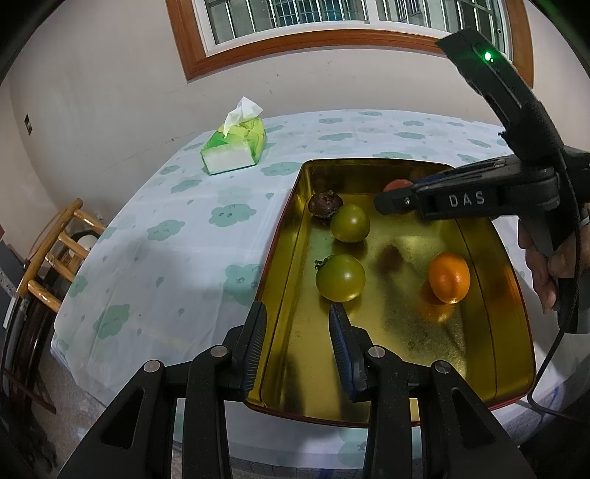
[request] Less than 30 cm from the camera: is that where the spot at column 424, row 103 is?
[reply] No.
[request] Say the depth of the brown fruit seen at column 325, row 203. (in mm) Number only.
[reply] 227
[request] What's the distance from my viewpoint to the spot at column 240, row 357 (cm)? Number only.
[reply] 7.6
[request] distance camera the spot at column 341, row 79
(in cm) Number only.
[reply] 62.9
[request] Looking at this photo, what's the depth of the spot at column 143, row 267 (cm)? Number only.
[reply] 23.9
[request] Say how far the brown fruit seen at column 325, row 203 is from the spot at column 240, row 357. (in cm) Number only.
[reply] 18.1
